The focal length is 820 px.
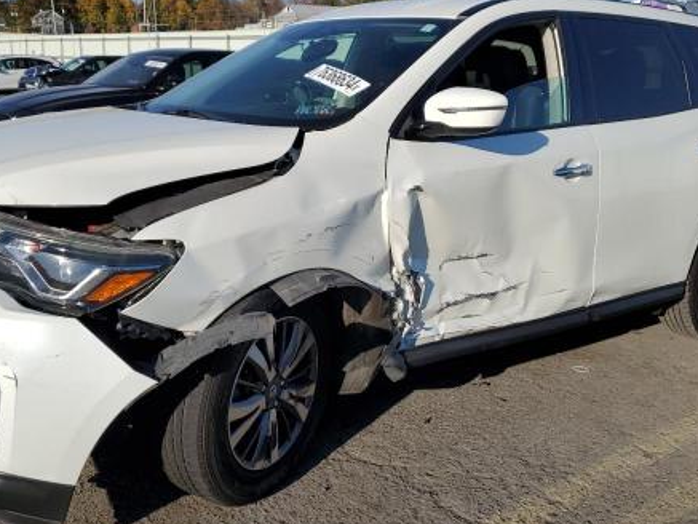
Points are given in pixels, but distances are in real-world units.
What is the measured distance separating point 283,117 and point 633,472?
2004 millimetres

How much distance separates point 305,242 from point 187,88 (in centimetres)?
154

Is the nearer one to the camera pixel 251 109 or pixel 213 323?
pixel 213 323

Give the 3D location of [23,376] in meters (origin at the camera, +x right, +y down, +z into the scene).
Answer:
(-0.91, 0.32, 2.27)

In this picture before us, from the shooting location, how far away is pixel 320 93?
339 centimetres

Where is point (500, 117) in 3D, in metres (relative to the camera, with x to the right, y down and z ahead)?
(0.58, -0.56, 3.16)

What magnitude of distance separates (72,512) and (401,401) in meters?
1.61

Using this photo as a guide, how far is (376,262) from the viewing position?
307 cm

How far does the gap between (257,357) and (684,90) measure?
3.03 metres

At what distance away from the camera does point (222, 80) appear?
3.91m

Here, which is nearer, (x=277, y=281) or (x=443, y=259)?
(x=277, y=281)

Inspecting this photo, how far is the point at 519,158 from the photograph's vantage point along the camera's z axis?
354cm

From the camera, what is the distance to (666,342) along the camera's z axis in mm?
4930

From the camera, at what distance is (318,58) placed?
12.3 feet

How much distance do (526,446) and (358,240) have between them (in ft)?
4.11

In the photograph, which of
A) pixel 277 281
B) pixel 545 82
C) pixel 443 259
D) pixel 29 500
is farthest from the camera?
pixel 545 82

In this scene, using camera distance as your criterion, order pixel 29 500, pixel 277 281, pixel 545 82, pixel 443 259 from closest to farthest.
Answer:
pixel 29 500 < pixel 277 281 < pixel 443 259 < pixel 545 82

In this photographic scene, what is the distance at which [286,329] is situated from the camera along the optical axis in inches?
115

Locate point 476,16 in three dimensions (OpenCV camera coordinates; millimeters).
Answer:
(564, -1084, 3619)

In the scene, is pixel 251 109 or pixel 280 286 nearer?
pixel 280 286

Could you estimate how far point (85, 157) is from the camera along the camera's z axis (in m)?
2.57

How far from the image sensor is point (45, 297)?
2.36m

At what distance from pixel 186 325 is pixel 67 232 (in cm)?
45
